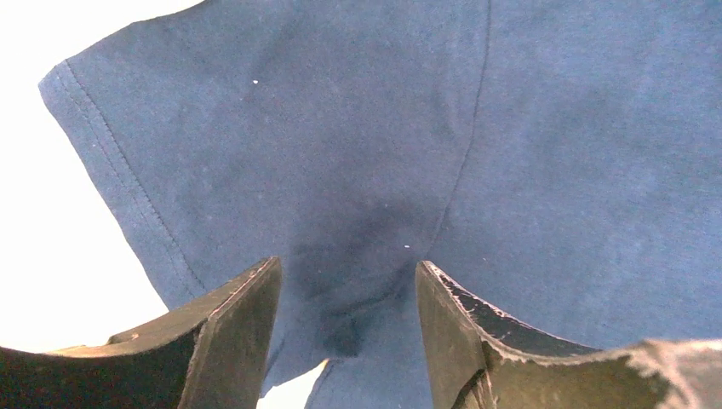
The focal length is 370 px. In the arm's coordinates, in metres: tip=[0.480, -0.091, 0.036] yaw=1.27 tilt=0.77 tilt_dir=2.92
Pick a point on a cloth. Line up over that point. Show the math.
Cloth: pixel (357, 138)
Spot straight below the gripper: (352, 257)
Offset right in the picture ≈ 0.001 m
Offset up in the picture ≈ 0.053 m
Picture right, in the arm's axes = (cos(yaw), sin(yaw)) = (cos(1.27), sin(1.27)) = (0.296, 0.955)
Picture up, in the arm's axes = (-sin(yaw), cos(yaw)) = (-0.955, 0.296)
Move = offset right × picture right + offset up × picture up = 0.001 × (0.296, 0.955) + 0.053 × (-0.955, 0.296) = (-0.050, 0.017) m
Goal = tip + move = (0.480, -0.091) + (-0.050, 0.017) = (0.430, -0.074) m
Distance to move = √((-0.050)² + 0.017²) = 0.053 m
Already lined up (within 0.02 m)? 0.053 ≥ 0.02, so no
